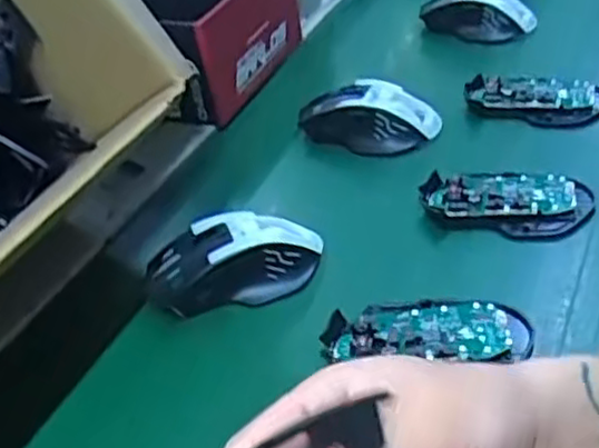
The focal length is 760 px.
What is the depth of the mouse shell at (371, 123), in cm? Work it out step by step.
Endpoints: (311, 100), (438, 136)
True size: about 10.8 cm
Size in the image = sqrt((438 - 311)^2 + (136 - 100)^2) = 132 px
Depth = focal length * true size / size in the image = 760 * 10.8 / 132 = 62.2 cm
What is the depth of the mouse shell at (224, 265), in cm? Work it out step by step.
Endpoints: (145, 274), (323, 247)
True size: about 11.6 cm
Size in the image = sqrt((323 - 145)^2 + (274 - 247)^2) = 180 px
Depth = focal length * true size / size in the image = 760 * 11.6 / 180 = 49.0 cm
